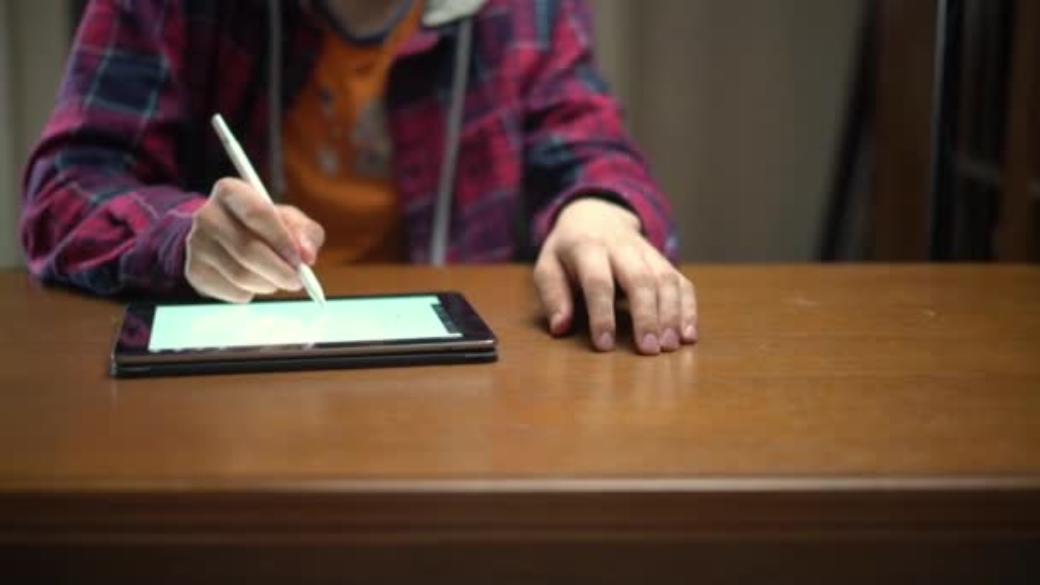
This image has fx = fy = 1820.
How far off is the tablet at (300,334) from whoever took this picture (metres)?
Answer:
I'd say 1.151 metres.
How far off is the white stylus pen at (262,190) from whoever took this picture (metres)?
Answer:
I'd say 1.204 metres.
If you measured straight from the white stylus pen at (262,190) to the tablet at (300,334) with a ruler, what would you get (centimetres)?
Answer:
11.3 centimetres or so.
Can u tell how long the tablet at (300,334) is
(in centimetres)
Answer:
I'd guess 23.6 centimetres.
